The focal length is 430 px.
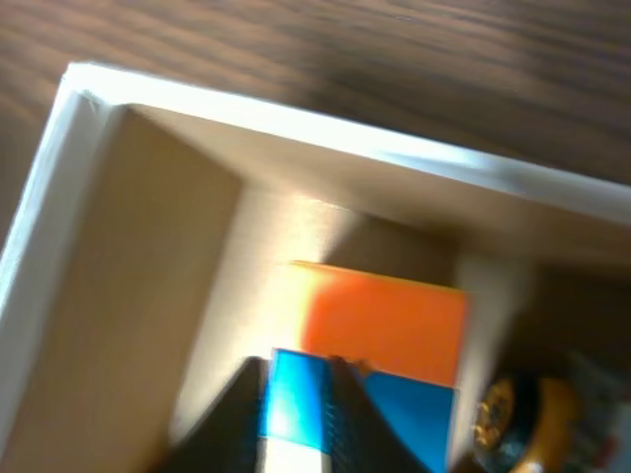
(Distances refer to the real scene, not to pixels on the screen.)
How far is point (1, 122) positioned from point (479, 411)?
0.829ft

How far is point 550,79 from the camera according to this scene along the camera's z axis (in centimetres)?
16.3

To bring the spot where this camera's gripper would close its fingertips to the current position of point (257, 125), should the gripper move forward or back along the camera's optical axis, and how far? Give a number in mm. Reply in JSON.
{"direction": "back", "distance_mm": 18}

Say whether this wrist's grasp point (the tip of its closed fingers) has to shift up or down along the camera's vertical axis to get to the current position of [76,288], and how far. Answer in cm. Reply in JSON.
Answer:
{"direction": "up", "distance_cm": 2.3}

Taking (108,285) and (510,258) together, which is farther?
(510,258)

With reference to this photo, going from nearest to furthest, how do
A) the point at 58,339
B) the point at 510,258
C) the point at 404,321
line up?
the point at 58,339 → the point at 404,321 → the point at 510,258

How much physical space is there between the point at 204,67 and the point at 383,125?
8.4 cm

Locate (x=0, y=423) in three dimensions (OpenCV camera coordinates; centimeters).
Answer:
(-6.1, 3.7, 7.9)

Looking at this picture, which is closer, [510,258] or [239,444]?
[239,444]

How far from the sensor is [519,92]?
0.538 ft

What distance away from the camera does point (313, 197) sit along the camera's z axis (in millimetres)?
168

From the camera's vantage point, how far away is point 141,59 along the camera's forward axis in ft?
0.637

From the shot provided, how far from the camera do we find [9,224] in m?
0.200

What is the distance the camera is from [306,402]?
10.7 centimetres

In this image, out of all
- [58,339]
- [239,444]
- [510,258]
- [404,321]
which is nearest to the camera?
[239,444]

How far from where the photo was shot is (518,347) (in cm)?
15.4

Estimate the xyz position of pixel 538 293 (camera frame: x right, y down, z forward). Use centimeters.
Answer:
(7.8, 2.0, 15.5)

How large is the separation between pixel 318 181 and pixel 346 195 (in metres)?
0.015

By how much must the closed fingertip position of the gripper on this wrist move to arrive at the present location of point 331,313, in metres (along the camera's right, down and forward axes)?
(0.010, -0.014, 0.020)

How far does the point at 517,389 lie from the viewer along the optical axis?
0.132m

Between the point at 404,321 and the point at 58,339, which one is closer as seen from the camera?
the point at 58,339

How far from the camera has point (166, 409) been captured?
163mm

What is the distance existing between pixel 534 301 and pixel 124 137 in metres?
0.142

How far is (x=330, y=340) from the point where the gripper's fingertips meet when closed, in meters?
0.022

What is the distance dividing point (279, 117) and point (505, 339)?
0.403 ft

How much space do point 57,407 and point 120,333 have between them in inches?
0.94

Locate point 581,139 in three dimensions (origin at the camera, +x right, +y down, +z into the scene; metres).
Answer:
(0.096, -0.035, 0.159)
